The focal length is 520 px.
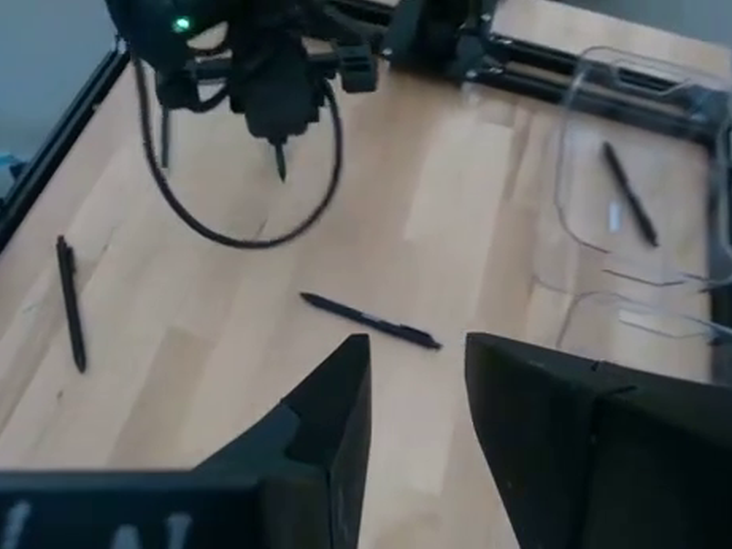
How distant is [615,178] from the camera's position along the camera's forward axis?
60.7 centimetres

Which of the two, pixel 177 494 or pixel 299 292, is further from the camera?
pixel 299 292

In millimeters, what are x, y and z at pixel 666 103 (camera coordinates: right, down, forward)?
(379, -216, 640)

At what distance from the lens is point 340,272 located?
0.528 meters

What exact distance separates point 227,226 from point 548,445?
505 millimetres

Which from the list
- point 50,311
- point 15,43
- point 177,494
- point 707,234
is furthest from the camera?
point 15,43

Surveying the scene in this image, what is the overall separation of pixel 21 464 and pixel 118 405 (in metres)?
0.086

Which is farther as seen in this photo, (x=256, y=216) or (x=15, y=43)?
(x=15, y=43)

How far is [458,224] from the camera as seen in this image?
0.564m

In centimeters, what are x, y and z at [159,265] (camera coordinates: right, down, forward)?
(-20.6, -0.9, 51.5)

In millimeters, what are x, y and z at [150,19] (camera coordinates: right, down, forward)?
(-130, -153, 307)

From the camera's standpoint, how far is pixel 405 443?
463 millimetres

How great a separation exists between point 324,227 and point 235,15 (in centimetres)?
23.5

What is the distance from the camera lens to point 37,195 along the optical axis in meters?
0.542

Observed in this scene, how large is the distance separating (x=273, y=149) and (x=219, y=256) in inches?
5.67

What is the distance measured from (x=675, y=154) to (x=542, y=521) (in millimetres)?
688

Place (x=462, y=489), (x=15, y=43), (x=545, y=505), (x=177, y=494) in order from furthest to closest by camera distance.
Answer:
(x=15, y=43), (x=462, y=489), (x=545, y=505), (x=177, y=494)

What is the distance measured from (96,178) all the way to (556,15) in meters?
0.637

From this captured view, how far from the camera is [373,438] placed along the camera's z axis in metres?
0.463

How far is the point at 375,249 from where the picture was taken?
1.779 ft

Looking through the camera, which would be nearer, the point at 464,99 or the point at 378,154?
the point at 378,154

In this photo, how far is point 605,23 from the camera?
2.338 feet

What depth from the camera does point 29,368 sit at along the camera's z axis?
46.4cm
